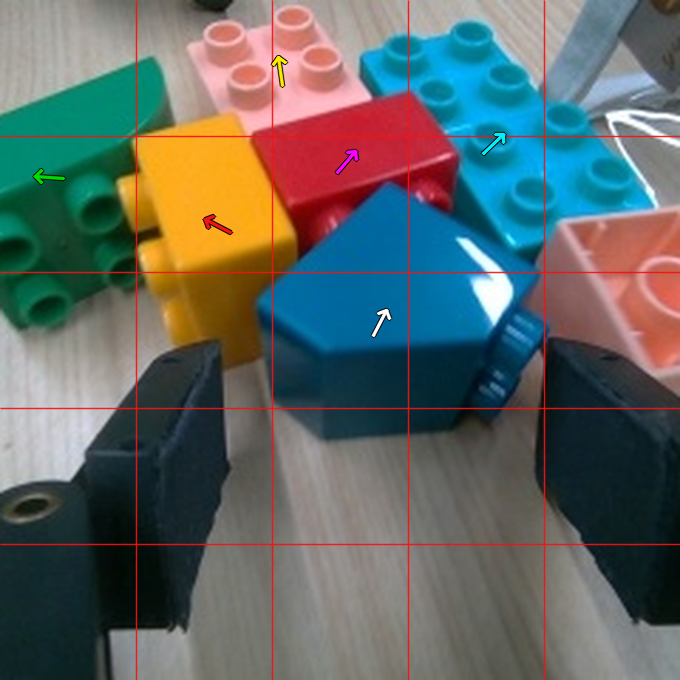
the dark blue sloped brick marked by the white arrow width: 39 millimeters
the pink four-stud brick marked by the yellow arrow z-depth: 135 millimeters
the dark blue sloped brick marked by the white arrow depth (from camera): 87 millimeters
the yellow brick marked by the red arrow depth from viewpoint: 96 millimeters
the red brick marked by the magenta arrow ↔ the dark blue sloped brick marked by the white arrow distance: 33 millimeters
